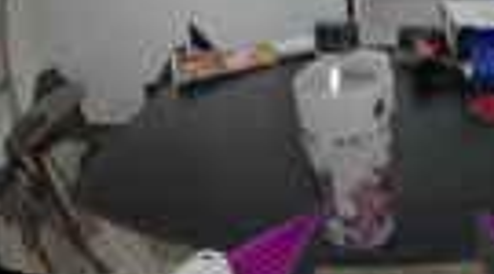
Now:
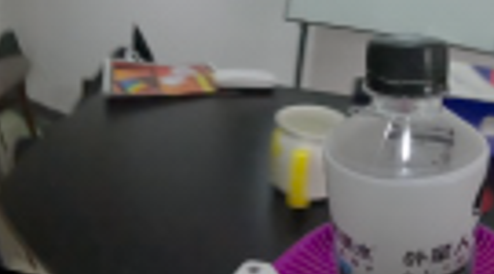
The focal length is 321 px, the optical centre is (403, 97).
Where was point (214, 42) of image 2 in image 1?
[267, 24]
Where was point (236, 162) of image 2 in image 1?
hidden
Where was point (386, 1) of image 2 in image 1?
out of view
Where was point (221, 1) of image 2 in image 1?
out of view
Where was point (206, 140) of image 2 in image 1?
[276, 96]
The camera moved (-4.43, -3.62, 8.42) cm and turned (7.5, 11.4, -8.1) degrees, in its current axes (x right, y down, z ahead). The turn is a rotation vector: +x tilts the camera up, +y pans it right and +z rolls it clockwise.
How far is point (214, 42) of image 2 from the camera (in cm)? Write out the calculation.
Same point in image 1: (267, 24)
Lens distortion: too large to triangulate
Depth by eye ≈ 128.0 cm
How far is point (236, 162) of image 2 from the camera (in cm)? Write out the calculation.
Same point in image 1: hidden, so can't triangulate
Depth by eye ≈ 37.1 cm
